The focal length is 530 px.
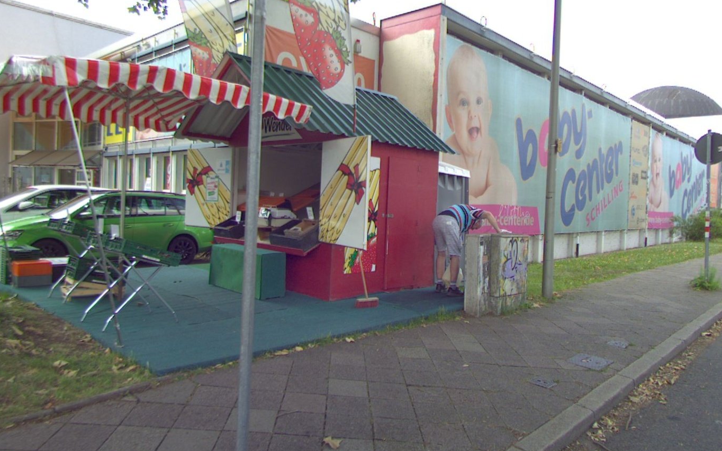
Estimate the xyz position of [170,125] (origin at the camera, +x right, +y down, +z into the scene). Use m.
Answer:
(-2.91, -1.47, 7.93)

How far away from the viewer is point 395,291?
7.50 metres

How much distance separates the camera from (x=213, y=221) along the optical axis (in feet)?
27.4

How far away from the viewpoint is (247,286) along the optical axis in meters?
6.71

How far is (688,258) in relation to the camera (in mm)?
16112

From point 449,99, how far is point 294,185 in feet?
26.1

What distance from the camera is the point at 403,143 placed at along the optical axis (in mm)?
7344

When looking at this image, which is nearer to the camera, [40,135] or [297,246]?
[297,246]

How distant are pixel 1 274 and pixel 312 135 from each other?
447cm

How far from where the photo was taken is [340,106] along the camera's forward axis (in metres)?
7.21

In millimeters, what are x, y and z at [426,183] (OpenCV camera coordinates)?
(980, -618, 7936)

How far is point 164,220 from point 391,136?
216 inches

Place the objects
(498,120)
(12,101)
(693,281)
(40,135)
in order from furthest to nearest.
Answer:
(40,135), (498,120), (693,281), (12,101)

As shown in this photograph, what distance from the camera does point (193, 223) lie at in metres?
8.60

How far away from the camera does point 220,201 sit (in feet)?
27.2

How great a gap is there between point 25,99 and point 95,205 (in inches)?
148

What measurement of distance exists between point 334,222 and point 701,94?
71788mm

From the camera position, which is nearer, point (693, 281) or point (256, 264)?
point (256, 264)

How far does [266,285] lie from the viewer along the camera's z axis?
651 cm

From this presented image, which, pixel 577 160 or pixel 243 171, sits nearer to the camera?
pixel 243 171

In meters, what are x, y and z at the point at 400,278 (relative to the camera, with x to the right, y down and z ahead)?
(0.57, 0.74, 7.60)

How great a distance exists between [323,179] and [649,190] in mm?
30420

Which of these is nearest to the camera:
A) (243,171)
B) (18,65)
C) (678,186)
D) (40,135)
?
(18,65)
